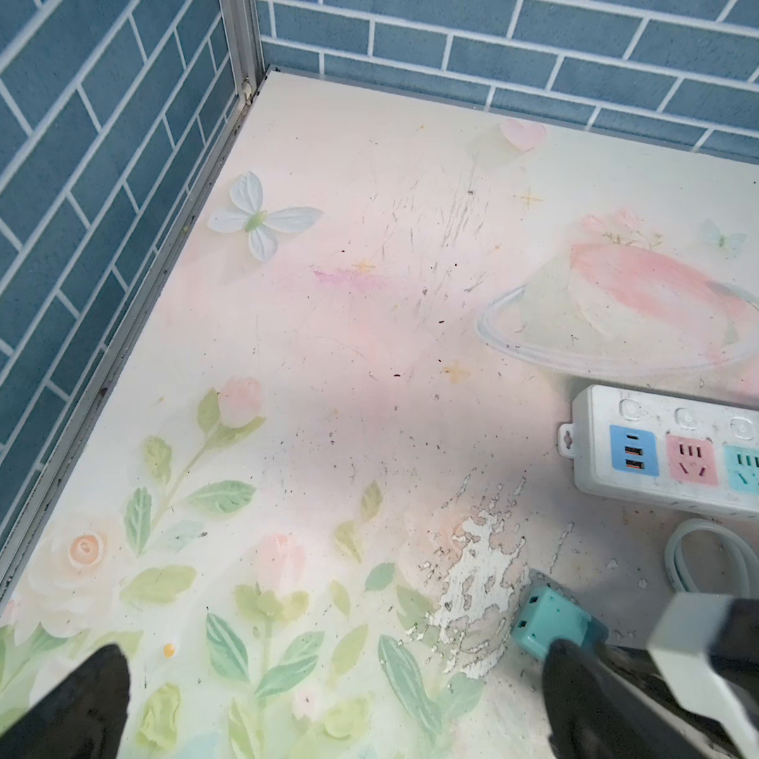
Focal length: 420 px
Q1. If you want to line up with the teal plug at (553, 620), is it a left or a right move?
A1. right

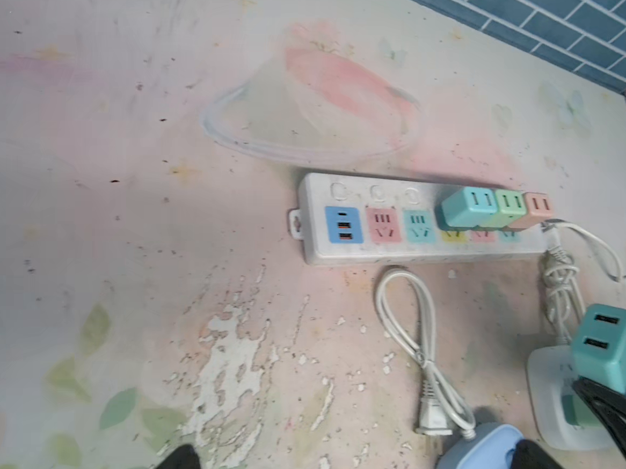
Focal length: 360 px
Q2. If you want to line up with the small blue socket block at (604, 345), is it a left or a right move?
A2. right

